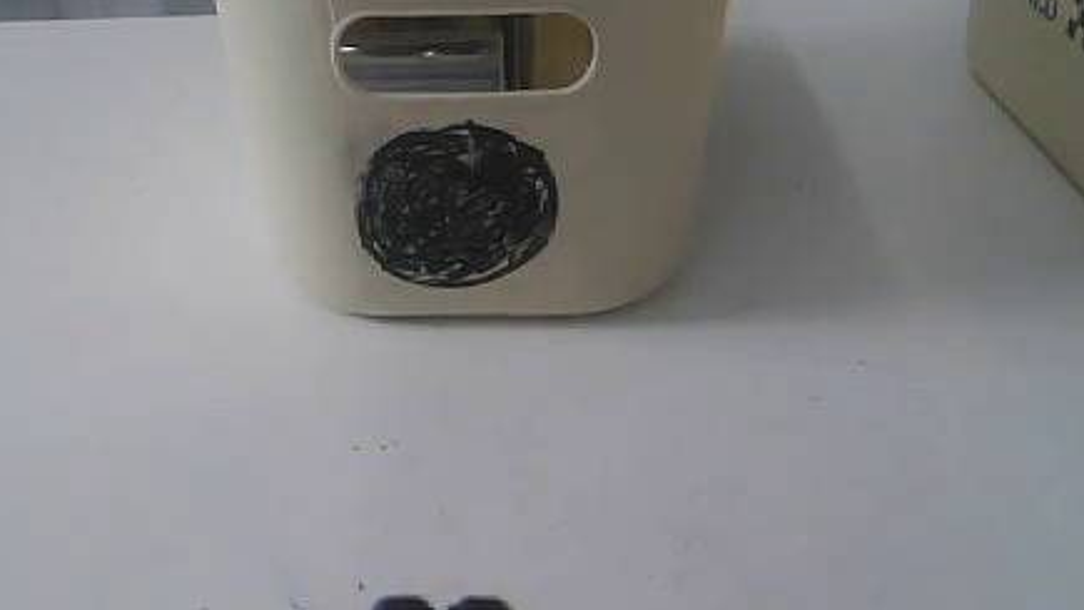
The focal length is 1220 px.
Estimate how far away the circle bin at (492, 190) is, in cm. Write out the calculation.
True size ≈ 15.8 cm
Edge pixels: (230, 67), (718, 67)
Size in pixels = 718 − 230 = 488 px
Depth = focal length × true size / size in pixels = 1220 × 15.8 / 488 = 39.5 cm
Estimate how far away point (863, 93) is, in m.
0.58
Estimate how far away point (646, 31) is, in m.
0.37
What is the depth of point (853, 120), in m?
0.56
